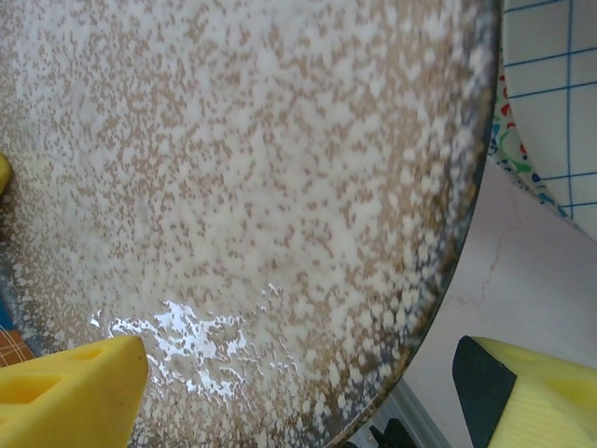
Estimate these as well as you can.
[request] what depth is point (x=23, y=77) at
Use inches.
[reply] 7.2 inches, roughly.
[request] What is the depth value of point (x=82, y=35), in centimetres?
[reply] Its depth is about 15.2 centimetres.
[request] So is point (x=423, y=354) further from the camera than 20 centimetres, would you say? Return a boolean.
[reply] True
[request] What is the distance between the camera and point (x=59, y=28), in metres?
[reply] It's roughly 0.160 metres from the lens.
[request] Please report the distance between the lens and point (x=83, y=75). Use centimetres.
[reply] Roughly 15.8 centimetres from the viewpoint.
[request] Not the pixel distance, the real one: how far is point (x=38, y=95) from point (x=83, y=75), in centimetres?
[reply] ~4.3 centimetres
